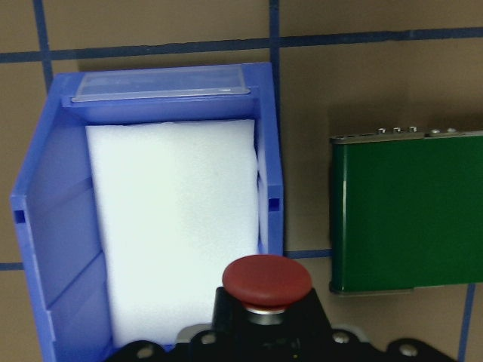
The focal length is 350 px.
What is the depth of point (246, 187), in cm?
36.4
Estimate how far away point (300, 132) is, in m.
0.383
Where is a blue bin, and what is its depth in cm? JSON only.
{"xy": [53, 195], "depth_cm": 29.3}
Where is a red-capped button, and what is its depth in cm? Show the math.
Position in the image: (266, 282)
Opposite edges: (223, 282), (311, 282)
Size in pixels = 311 - 223 = 88 px
True size ≈ 3.7 cm
Distance = focal length × true size / size in pixels = 350 × 3.7 / 88 = 14.7 cm
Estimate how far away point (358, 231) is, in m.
0.340
